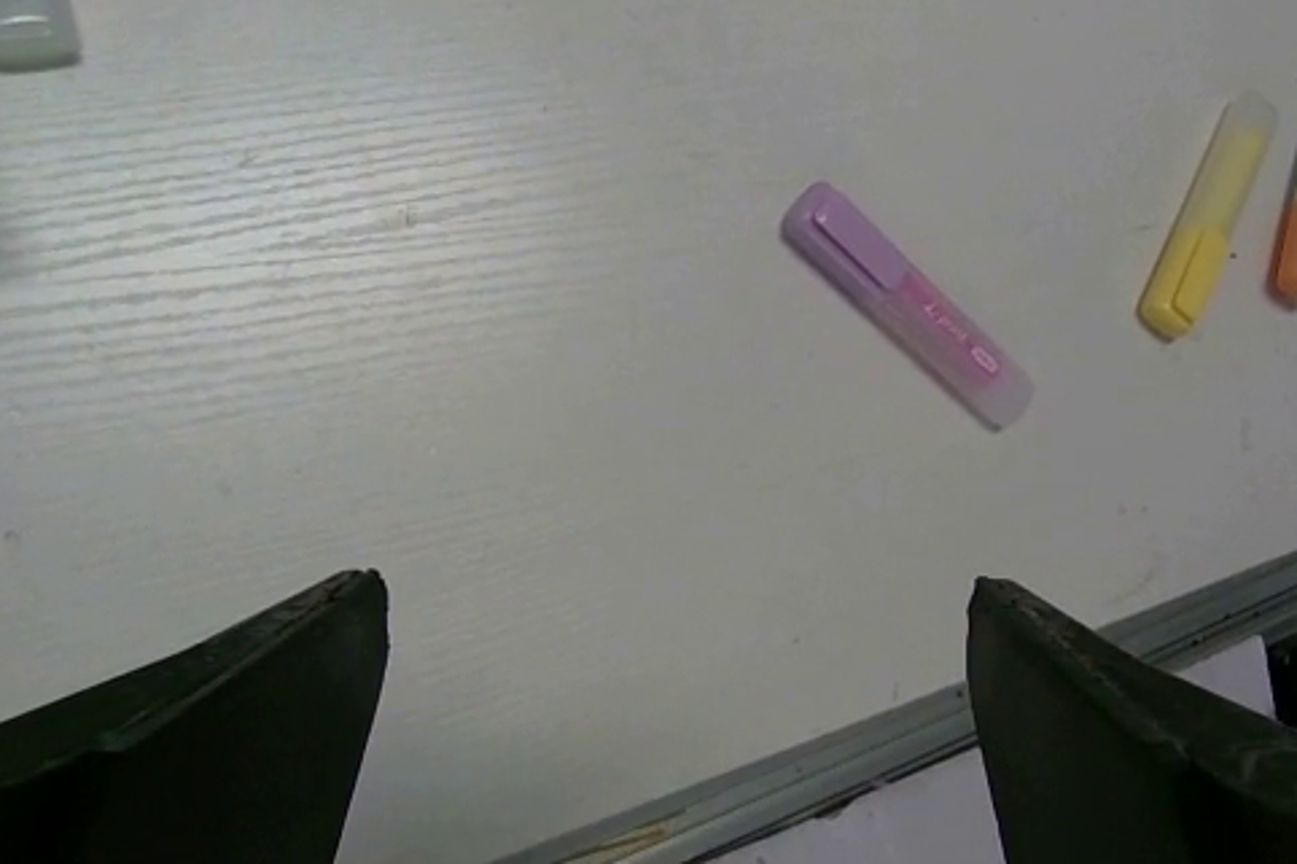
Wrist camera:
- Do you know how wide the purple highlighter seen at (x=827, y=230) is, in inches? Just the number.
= 0.9
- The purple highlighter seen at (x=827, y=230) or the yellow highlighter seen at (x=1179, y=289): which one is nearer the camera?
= purple highlighter
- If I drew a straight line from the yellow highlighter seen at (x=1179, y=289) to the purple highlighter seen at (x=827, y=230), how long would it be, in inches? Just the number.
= 6.6
